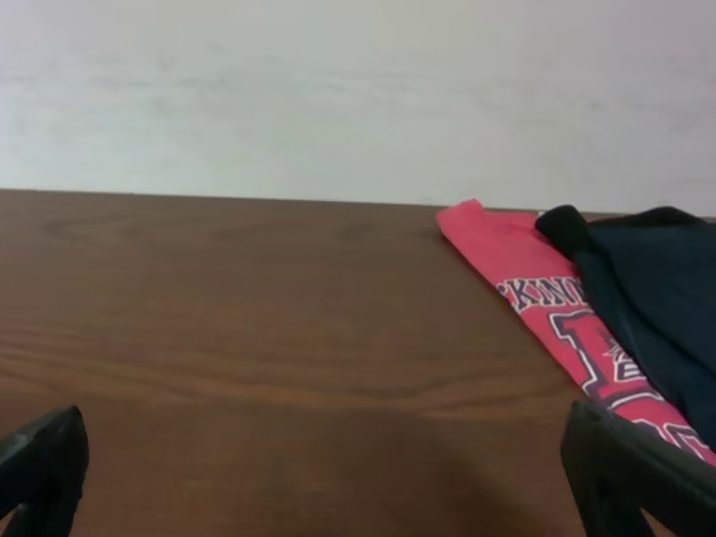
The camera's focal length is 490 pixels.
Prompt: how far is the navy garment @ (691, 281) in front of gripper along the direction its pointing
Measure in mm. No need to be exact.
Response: 280 mm

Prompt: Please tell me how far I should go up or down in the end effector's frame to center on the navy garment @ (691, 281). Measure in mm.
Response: down by 101 mm

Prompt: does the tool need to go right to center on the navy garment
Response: yes

